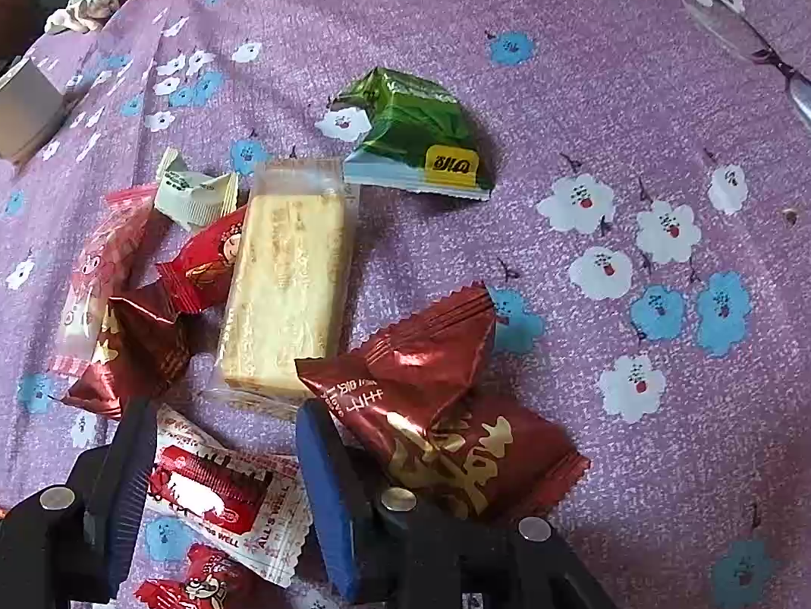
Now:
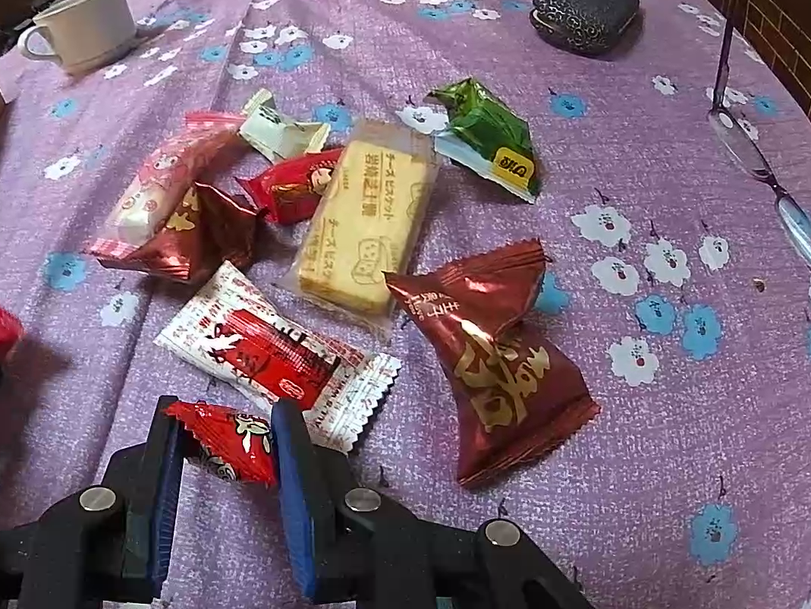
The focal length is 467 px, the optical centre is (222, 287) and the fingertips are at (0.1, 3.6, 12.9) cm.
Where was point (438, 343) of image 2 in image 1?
[365, 441]
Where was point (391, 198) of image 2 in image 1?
[305, 260]
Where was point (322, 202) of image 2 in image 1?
[232, 284]
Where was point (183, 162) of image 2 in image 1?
[107, 260]
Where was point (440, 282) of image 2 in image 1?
[365, 361]
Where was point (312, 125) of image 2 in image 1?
[221, 179]
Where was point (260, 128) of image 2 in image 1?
[170, 199]
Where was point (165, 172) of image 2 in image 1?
[92, 277]
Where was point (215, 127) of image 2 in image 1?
[133, 205]
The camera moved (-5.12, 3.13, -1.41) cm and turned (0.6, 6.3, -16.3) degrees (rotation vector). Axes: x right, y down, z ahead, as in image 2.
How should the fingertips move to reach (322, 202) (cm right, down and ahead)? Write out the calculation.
Match in image 1: (232, 284)
Lens distortion: small
Corrected for the turn = (232, 284) rotated by (-0.6, -6.3, 16.3) degrees = (181, 284)
Parallax in x = 181 − 322 = -141 px
Pixels from centre = 181 − 222 = -41 px
Depth = (focal length × move right − pixels from centre × move ahead) ÷ parallax = (467 × (-5.12) − (-41) × (-1.41)) ÷ (-141) = (-2391.04 − 57.81) ÷ (-141) = -2448.85 ÷ (-141) = 17.4 cm
Right of the camera ≈ 3.8 cm
Down from the camera ≈ -3.3 cm
Offset = (right, down, depth) − fingertips = (3.8, -3.3, 17.4) − (0.1, 3.6, 12.9) = (3.7, -6.9, 4.5) cm
Between the fingers? no
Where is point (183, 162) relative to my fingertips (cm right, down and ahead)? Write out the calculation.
Match in image 1: (107, 260)
Lens distortion: small
Corrected for the turn = (107, 260) rotated by (-0.6, -6.3, 16.3) degrees = (64, 224)
Parallax in x = 64 − 183 = -119 px
Pixels from centre = 64 − 222 = -158 px
Depth = (focal length × move right − pixels from centre × move ahead) ÷ parallax = (467 × (-5.12) − (-158) × (-1.41)) ÷ (-119) = (-2391.04 − 222.78) ÷ (-119) = -2613.82 ÷ (-119) = 22.0 cm
Right of the camera ≈ -1.9 cm
Down from the camera ≈ -6.0 cm
Offset = (right, down, depth) − fingertips = (-1.9, -6.0, 22.0) − (0.1, 3.6, 12.9) = (-2.0, -9.6, 9.1) cm
Between the fingers? no
